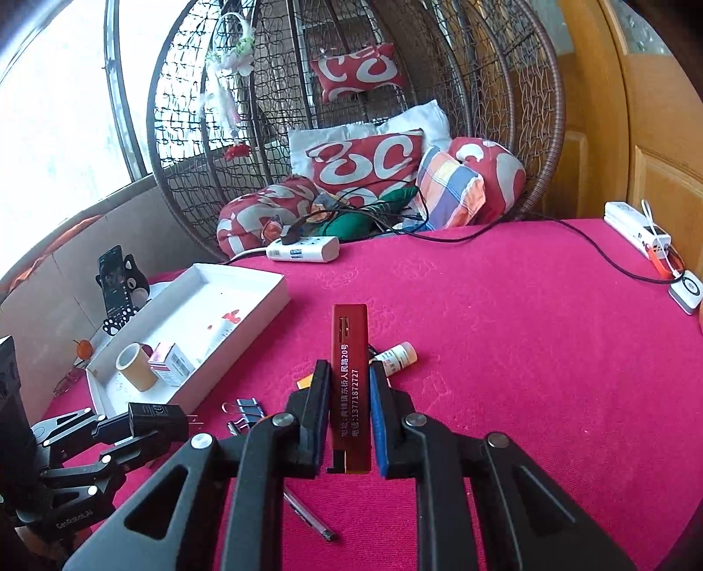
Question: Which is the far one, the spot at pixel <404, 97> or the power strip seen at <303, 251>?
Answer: The spot at pixel <404, 97>.

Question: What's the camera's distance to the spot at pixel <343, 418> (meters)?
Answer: Approx. 0.105m.

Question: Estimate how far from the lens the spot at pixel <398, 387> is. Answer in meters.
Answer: Approx. 0.225m.

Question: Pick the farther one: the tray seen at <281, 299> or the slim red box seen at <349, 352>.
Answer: The tray.

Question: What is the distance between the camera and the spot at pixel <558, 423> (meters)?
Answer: Approx. 0.147m.

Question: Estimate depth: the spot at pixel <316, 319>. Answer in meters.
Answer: Approx. 0.329m.

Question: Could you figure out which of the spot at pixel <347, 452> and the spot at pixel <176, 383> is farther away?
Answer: The spot at pixel <176, 383>.

